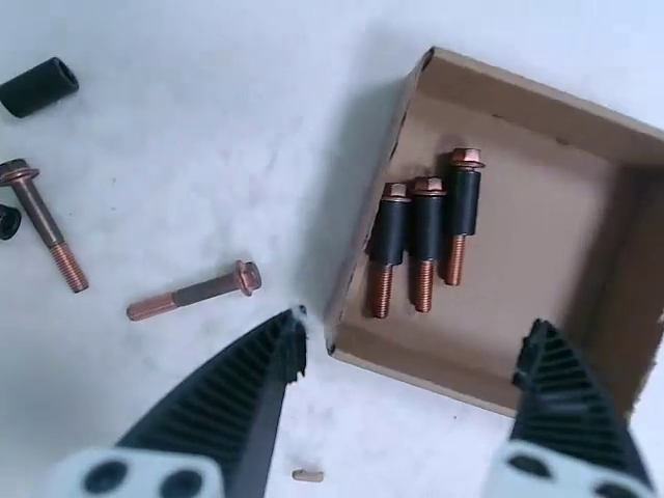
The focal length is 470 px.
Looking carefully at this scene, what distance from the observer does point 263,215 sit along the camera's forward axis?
262 millimetres

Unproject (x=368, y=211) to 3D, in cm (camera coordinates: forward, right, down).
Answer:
(24.0, 1.5, -2.0)

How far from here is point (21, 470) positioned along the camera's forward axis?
0.27 m

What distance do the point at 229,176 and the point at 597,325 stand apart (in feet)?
0.75

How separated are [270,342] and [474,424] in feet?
0.69

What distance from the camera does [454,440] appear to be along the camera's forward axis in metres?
0.28

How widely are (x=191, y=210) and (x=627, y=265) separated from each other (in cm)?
24.8

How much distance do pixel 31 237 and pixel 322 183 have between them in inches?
6.29

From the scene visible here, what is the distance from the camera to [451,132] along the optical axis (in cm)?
26.2

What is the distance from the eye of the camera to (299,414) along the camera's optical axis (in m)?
0.28

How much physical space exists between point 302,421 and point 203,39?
0.724 feet

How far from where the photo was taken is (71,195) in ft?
0.83

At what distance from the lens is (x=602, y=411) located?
3.40 inches

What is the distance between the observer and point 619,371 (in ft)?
0.82

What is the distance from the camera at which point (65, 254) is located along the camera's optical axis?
0.25 metres

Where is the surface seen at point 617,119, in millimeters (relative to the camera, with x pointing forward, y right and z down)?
(221, 131, -61)

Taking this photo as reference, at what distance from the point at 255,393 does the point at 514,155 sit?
0.22m

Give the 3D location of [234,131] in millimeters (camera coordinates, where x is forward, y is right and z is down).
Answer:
(256, -57, -65)
